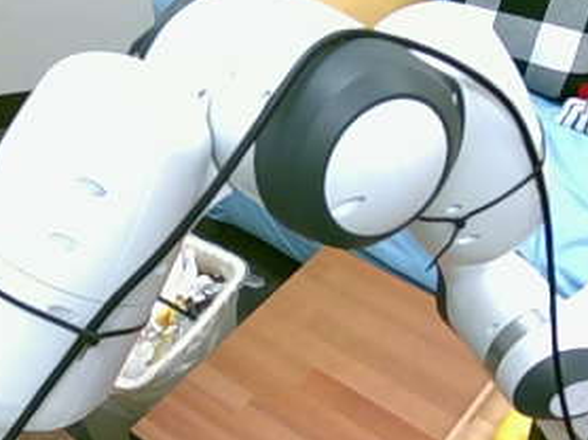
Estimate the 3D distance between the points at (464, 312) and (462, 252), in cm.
22.2
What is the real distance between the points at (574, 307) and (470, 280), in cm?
9.2
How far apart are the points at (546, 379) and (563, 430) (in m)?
0.21
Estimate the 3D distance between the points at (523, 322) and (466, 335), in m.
0.06
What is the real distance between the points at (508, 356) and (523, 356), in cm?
1.5
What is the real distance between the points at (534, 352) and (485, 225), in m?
0.21
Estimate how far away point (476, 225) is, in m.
0.52
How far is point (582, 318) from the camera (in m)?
0.69
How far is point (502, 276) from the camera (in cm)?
74.5
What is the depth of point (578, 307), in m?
0.70
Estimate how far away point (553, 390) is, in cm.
68.2
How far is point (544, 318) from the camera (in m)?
0.70
